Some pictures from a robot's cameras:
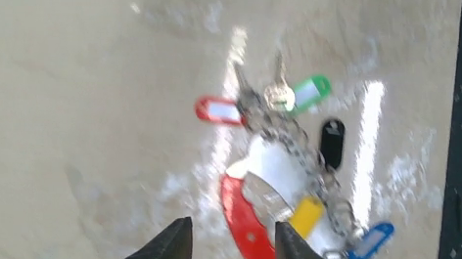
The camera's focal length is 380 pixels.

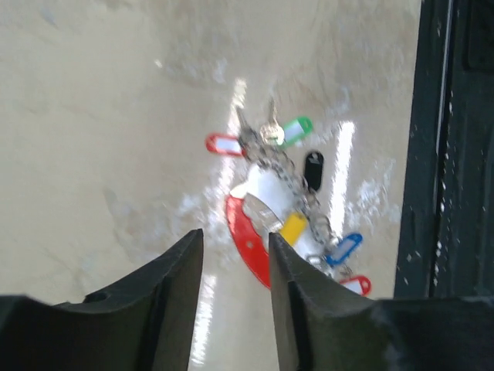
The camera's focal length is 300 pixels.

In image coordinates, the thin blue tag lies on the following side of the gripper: right.
